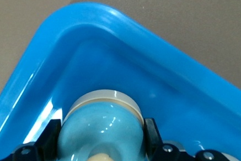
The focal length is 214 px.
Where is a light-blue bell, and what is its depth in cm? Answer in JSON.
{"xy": [103, 123], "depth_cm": 12.7}
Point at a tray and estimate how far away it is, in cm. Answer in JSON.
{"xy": [32, 76], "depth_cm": 12.9}
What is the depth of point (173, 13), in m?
0.156
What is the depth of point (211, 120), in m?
0.164
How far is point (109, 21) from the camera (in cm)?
12.6
